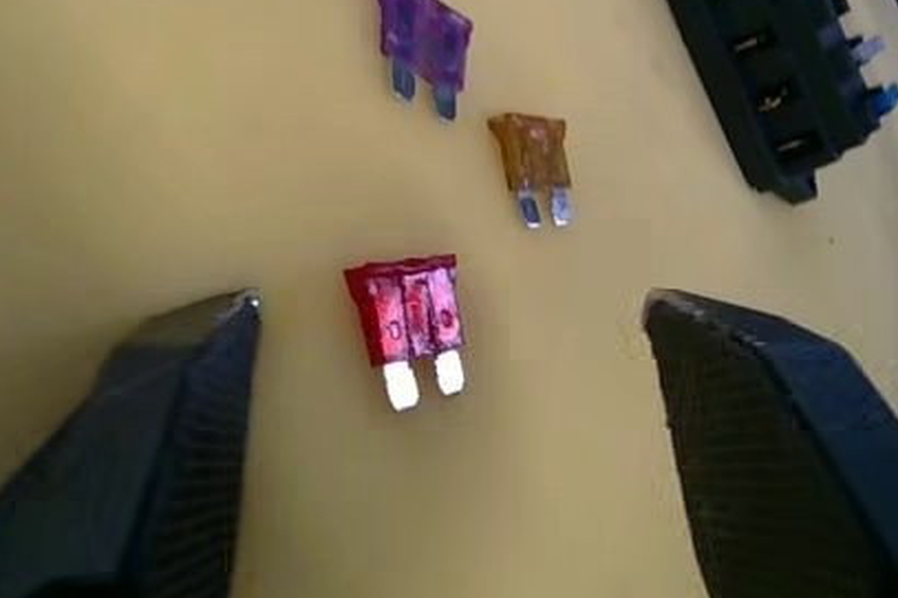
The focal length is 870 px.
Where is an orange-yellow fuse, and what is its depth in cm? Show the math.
Pixel: (532, 142)
Edge pixels: (526, 116), (535, 226)
Size in the image = √((535 − 526)² + (226 − 116)²) = 110 px
Real size ≈ 1.9 cm
Depth = focal length × real size / size in the image = 870 × 1.9 / 110 = 15.0 cm
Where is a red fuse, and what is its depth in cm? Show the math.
Pixel: (404, 299)
Edge pixels: (399, 262), (416, 402)
Size in the image = √((416 − 399)² + (402 − 262)²) = 141 px
Real size ≈ 1.8 cm
Depth = focal length × real size / size in the image = 870 × 1.8 / 141 = 11.1 cm
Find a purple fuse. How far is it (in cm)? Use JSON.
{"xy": [424, 38], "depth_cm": 13.6}
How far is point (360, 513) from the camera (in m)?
0.10
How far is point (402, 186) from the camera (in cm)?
12.6
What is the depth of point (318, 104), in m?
0.12
